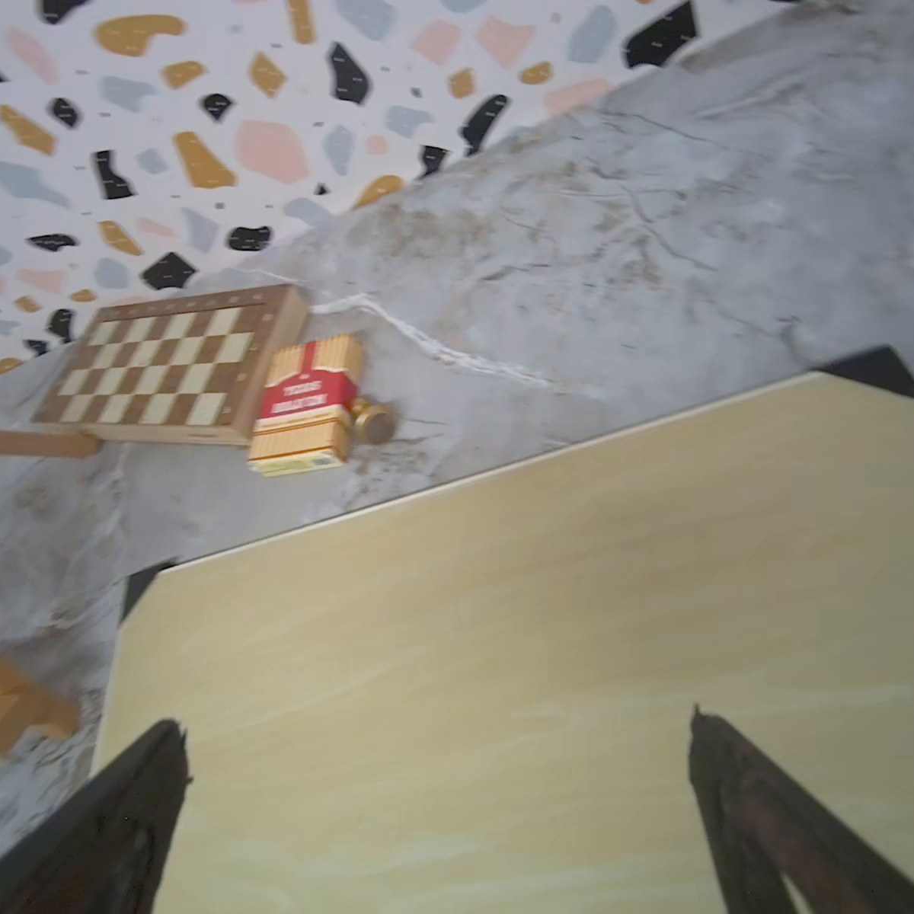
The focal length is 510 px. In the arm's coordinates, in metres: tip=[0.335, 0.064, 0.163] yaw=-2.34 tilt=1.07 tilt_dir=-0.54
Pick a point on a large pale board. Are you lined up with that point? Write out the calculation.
Large pale board: pixel (432, 674)
Where the gripper would land if lowered vertically: (577, 778)
Offset right in the picture ≈ -0.064 m
Offset up in the picture ≈ 0.042 m
Picture right, in the arm's axes = (cos(yaw), sin(yaw)) = (cos(-2.34), sin(-2.34)) = (-0.696, -0.718)
Picture up, in the arm's axes = (-sin(yaw), cos(yaw)) = (0.718, -0.696)
Move = offset right × picture right + offset up × picture up = -0.064 × (-0.696, -0.718) + 0.042 × (0.718, -0.696) = (0.075, 0.017) m
New position = tip + move = (0.335, 0.064) + (0.075, 0.017) = (0.410, 0.081) m
Length of the move = √(0.075² + 0.017²) = 0.077 m
Lined up (within 0.02 m)? 0.077 ≥ 0.02, so no
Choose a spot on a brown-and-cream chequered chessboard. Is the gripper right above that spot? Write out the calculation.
Brown-and-cream chequered chessboard: pixel (163, 375)
Where the gripper would land if lowered vertically: (577, 778)
Offset right in the picture ≈ -0.282 m
Offset up in the picture ≈ 0.255 m
Picture right, in the arm's axes = (cos(yaw), sin(yaw)) = (cos(-2.34), sin(-2.34)) = (-0.696, -0.718)
Picture up, in the arm's axes = (-sin(yaw), cos(yaw)) = (0.718, -0.696)
Move = offset right × picture right + offset up × picture up = -0.282 × (-0.696, -0.718) + 0.255 × (0.718, -0.696) = (0.379, 0.025) m
New position = tip + move = (0.335, 0.064) + (0.379, 0.025) = (0.714, 0.089) m
Length of the move = √(0.379² + 0.025²) = 0.380 m
Lined up (within 0.02 m)? 0.380 ≥ 0.02, so no
